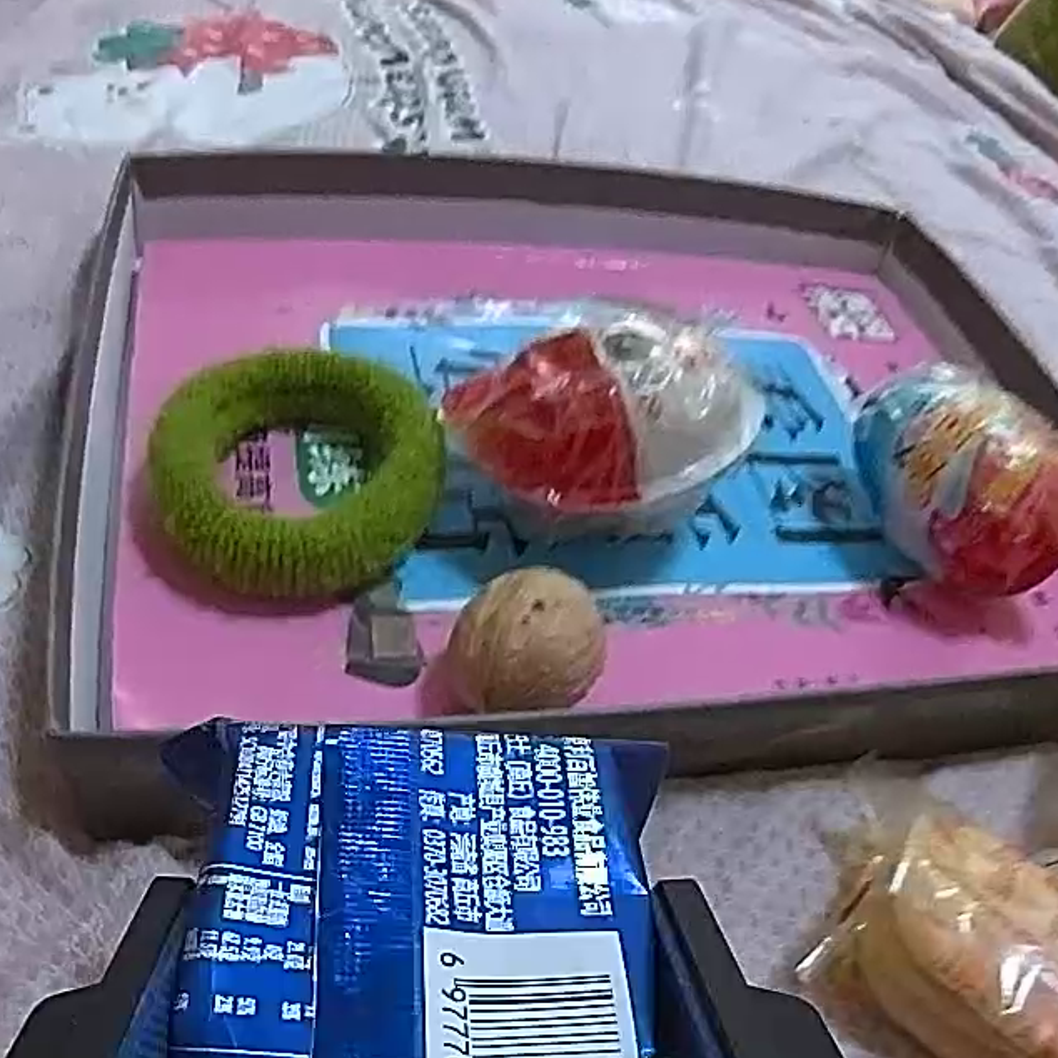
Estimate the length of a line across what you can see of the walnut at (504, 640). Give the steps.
True size ≈ 3.2 cm
Edges: (449, 640), (606, 640)
Size in pixels = 606 - 449 = 157 px
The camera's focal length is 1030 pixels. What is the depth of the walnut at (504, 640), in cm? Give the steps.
Distance from the camera = focal length × true size / size in pixels = 1030 × 3.2 / 157 = 21.0 cm
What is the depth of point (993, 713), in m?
0.22
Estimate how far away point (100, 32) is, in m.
0.43
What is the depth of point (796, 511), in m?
0.28
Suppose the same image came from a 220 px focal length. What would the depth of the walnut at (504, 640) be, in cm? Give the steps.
Distance from the camera = focal length × true size / size in pixels = 220 × 3.2 / 157 = 4.5 cm
